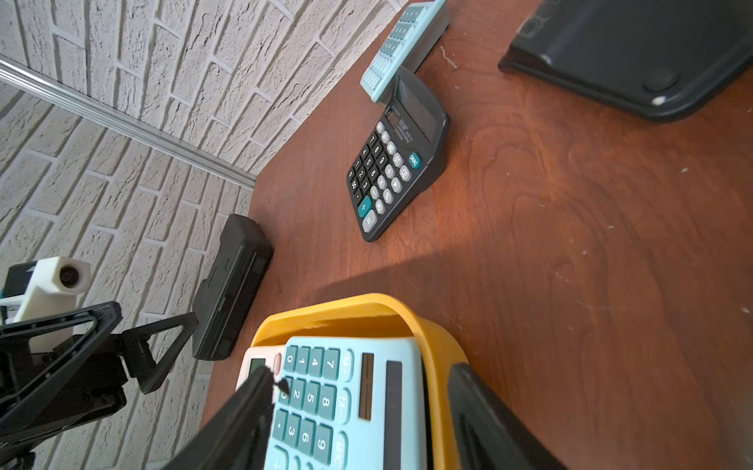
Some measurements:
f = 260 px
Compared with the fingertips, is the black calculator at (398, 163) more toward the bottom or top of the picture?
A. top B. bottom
A

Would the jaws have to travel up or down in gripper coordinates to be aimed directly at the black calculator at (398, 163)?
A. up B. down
A

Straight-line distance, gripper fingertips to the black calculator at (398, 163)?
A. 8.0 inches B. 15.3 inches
A

